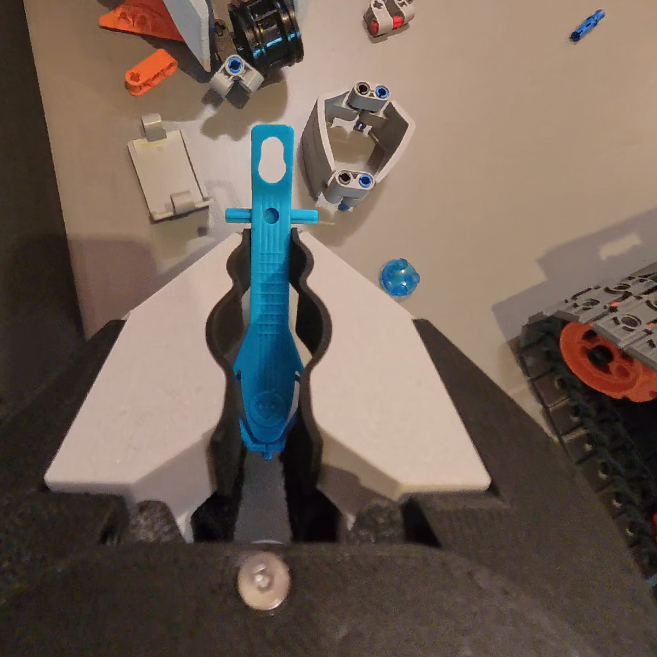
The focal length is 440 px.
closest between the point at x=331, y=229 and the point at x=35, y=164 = point at x=35, y=164
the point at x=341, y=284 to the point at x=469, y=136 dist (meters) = 0.149
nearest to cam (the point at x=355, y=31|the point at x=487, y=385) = point at x=487, y=385
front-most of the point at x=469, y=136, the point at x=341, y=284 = point at x=341, y=284
